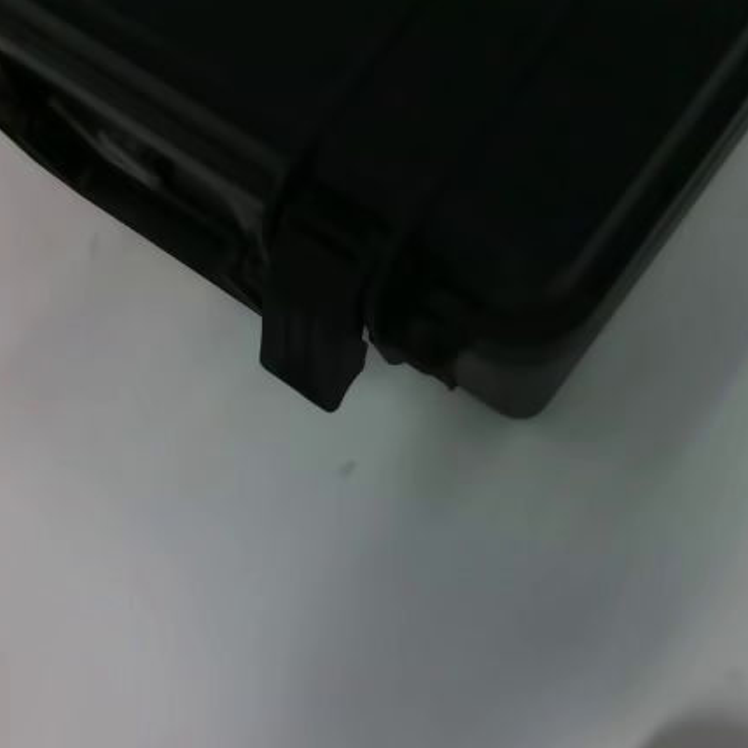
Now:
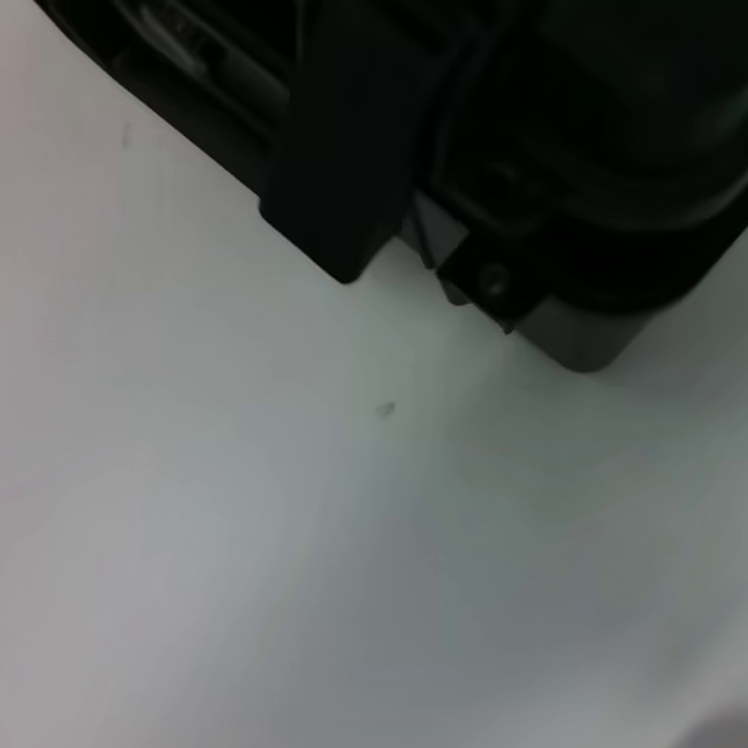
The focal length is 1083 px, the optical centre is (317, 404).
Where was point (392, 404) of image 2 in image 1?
[352, 462]
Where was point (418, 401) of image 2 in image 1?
[375, 457]
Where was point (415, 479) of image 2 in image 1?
[379, 528]
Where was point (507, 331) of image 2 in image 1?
[451, 387]
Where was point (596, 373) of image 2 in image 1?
[532, 418]
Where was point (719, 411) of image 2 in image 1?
[644, 443]
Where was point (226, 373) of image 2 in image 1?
[200, 447]
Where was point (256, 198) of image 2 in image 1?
[215, 288]
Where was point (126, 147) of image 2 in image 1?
[95, 253]
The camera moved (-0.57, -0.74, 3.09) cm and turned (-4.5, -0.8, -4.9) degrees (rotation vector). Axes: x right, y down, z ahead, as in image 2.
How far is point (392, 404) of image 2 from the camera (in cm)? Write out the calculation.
Match in image 1: (352, 462)
Lens distortion: small
Without the rotation = (352, 462) rotated by (4.5, 0.8, 4.9) degrees = (366, 380)
Shift in x = 366 − 392 = -26 px
Pixels from centre = 366 − 317 = 49 px
Depth = (focal length × move right − pixels from centre × move ahead) / shift = (1083 × (-0.57) − 49 × 3.09) / (-26) = (-617.31 − 151.41) / (-26) = -768.72 / (-26) = 29.6 cm
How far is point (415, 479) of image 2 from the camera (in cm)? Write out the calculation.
Match in image 1: (379, 528)
Lens distortion: small
Without the rotation = (379, 528) rotated by (4.5, 0.8, 4.9) degrees = (387, 448)
Shift in y = 448 − 479 = -31 px
Pixels from centre = 448 − 404 = 44 px
Depth = (focal length × move down − pixels from centre × move ahead) / shift = (1083 × (-0.74) − 44 × 3.09) / (-31) = (-801.42 − 135.96) / (-31) = -937.38 / (-31) = 30.2 cm
